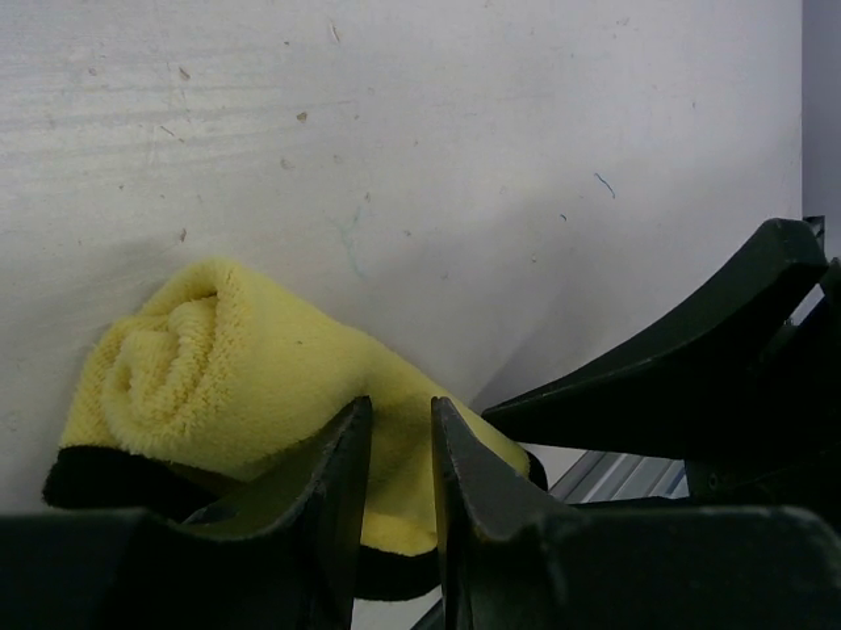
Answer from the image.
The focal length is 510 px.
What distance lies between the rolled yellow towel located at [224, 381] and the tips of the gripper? Close to 2.1 in.
